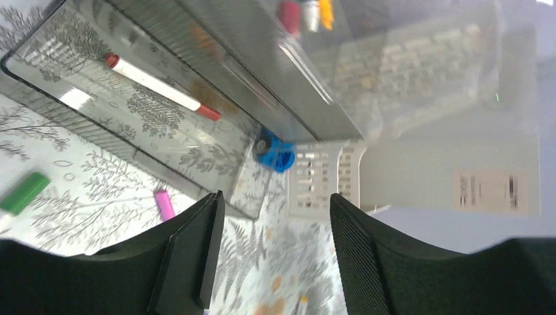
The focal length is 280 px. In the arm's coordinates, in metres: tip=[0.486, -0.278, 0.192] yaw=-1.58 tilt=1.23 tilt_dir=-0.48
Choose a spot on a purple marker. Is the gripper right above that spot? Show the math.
Purple marker: at (160, 195)
Spot straight below the gripper: (126, 194)
Offset right in the picture ≈ 0.030 m
Offset up in the picture ≈ -0.001 m
Picture right, in the arm's axes = (cos(yaw), sin(yaw)) = (cos(-1.58), sin(-1.58)) = (-0.009, -1.000)
Picture up, in the arm's axes = (-sin(yaw), cos(yaw)) = (1.000, -0.009)
Move = offset right × picture right + offset up × picture up = 0.030 × (-0.009, -1.000) + (-0.001) × (1.000, -0.009) = (-0.001, -0.030) m
New position = tip + move = (0.486, -0.278) + (-0.001, -0.030) = (0.485, -0.308) m
Distance to move = √((-0.001)² + (-0.030)²) = 0.030 m
Lined up (within 0.02 m)? 0.030 ≥ 0.02, so no
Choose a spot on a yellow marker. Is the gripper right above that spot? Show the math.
Yellow marker: at (327, 20)
Spot straight below the gripper: (126, 194)
Offset right in the picture ≈ 0.136 m
Offset up in the picture ≈ 0.187 m
Picture right, in the arm's axes = (cos(yaw), sin(yaw)) = (cos(-1.58), sin(-1.58)) = (-0.009, -1.000)
Picture up, in the arm's axes = (-sin(yaw), cos(yaw)) = (1.000, -0.009)
Move = offset right × picture right + offset up × picture up = 0.136 × (-0.009, -1.000) + 0.187 × (1.000, -0.009) = (0.186, -0.138) m
New position = tip + move = (0.486, -0.278) + (0.186, -0.138) = (0.672, -0.416) m
Distance to move = √(0.186² + (-0.138)²) = 0.232 m
Lined up (within 0.02 m)? 0.232 ≥ 0.02, so no
